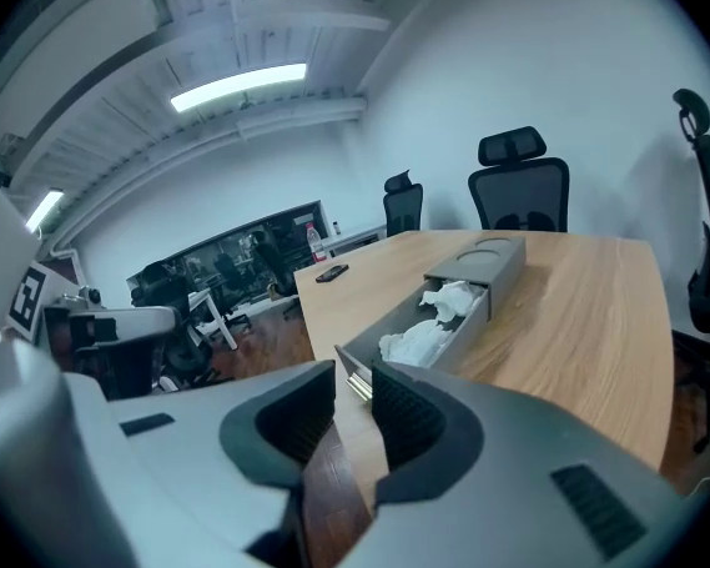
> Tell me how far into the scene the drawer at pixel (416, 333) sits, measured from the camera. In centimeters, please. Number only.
25
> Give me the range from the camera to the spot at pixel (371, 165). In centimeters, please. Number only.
242
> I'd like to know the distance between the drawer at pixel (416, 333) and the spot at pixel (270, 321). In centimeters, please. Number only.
250
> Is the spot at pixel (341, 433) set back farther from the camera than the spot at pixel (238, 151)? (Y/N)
N
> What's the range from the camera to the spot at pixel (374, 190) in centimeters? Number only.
260
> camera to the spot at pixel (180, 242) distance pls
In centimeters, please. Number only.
218
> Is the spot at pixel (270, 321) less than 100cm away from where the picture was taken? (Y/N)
N
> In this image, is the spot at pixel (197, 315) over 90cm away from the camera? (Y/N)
Y
